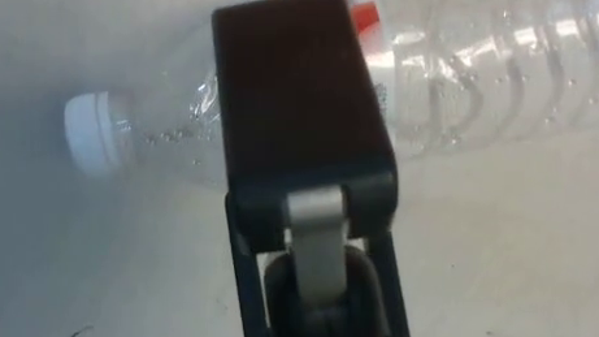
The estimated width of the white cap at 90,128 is 0.02 m.
